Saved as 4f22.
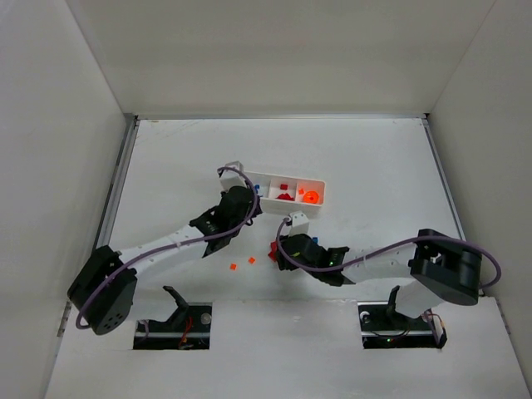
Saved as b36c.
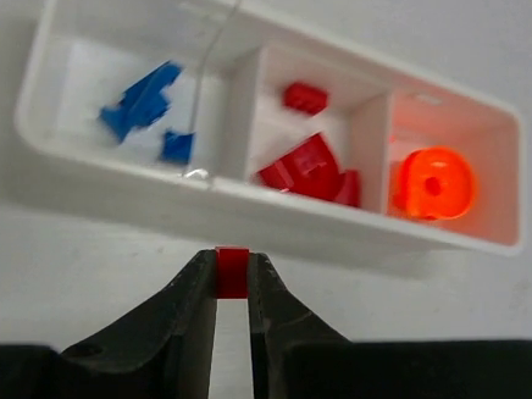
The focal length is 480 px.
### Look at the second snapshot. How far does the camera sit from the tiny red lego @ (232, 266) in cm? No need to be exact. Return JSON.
{"result_cm": 15}

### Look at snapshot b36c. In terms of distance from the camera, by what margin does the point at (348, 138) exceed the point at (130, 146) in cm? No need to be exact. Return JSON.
{"result_cm": 6}

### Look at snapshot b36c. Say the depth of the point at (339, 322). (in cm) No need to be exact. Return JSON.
{"result_cm": 30}

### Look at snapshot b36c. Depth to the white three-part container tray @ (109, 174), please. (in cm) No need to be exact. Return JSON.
{"result_cm": 21}

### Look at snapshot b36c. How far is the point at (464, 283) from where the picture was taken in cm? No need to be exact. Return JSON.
{"result_cm": 35}

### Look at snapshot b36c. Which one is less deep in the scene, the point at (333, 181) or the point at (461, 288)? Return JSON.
{"result": "point at (333, 181)"}

